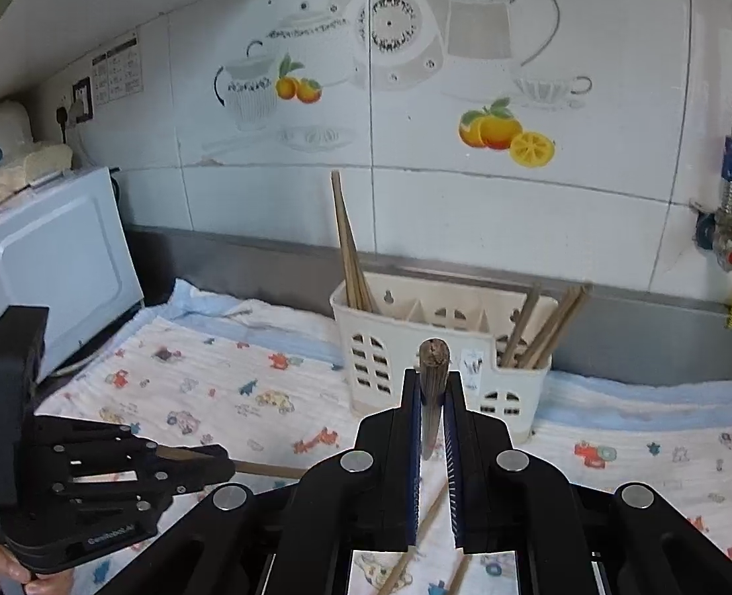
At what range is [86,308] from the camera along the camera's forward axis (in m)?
0.55

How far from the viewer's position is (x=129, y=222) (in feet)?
2.31

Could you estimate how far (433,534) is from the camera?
0.981 ft

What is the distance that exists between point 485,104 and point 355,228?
0.22 m

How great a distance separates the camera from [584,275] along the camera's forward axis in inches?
16.04

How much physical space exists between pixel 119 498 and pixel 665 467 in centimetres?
44.9

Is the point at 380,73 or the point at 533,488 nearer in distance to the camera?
the point at 533,488

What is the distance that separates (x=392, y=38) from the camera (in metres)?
0.36

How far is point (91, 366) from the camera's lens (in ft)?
1.67

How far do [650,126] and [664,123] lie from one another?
0.052 feet

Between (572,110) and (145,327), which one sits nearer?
(572,110)

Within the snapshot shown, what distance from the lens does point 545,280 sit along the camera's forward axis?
42.3 cm

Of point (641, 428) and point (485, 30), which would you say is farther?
point (641, 428)

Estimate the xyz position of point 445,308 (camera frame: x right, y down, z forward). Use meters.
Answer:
(0.075, 0.011, 0.382)

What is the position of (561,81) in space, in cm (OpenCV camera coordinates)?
(18.1, -20.9, 31.8)

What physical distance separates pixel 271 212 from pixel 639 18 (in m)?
0.50

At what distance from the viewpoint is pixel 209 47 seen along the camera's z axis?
449 millimetres
